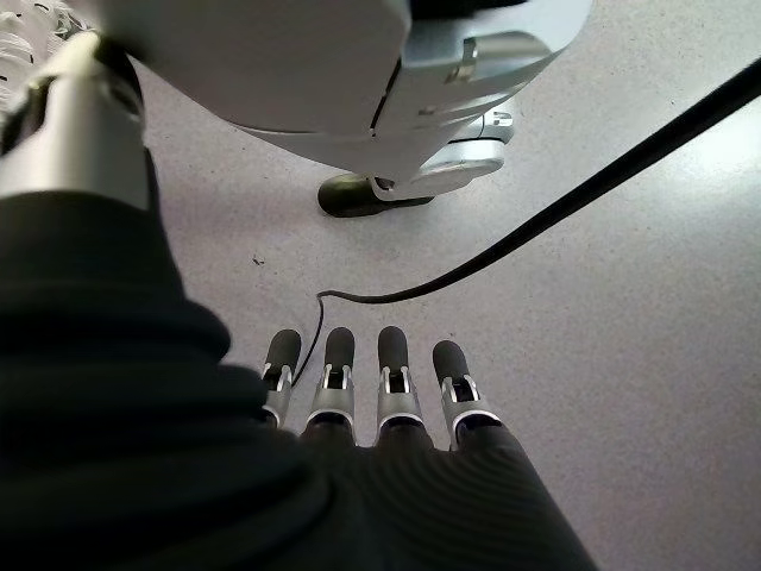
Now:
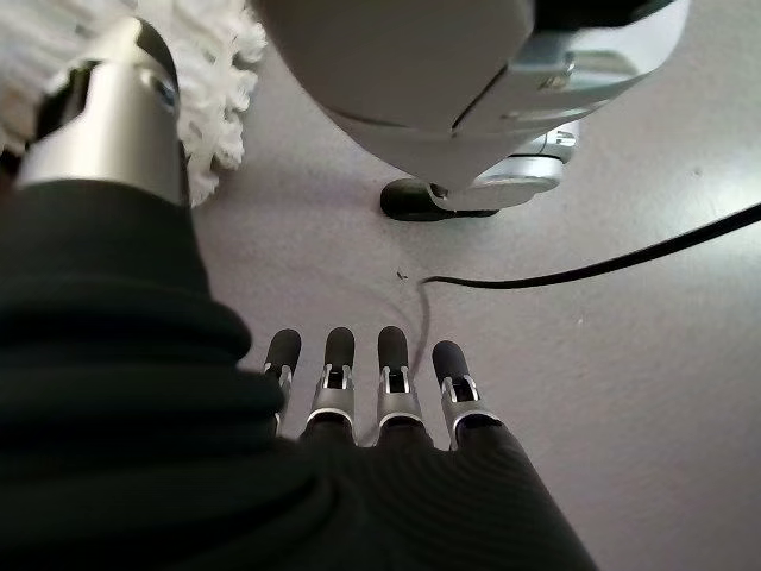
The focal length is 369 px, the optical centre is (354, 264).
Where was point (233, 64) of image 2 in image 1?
hidden
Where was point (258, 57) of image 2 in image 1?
hidden
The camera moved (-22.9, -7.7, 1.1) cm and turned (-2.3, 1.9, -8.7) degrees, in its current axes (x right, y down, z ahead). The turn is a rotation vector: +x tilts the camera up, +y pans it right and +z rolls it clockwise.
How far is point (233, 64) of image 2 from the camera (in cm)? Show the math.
Same point in image 1: hidden, so can't triangulate
Depth by eye ≈ 48.9 cm
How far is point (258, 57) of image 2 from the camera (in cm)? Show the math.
Same point in image 1: hidden, so can't triangulate
Depth by eye ≈ 54.1 cm
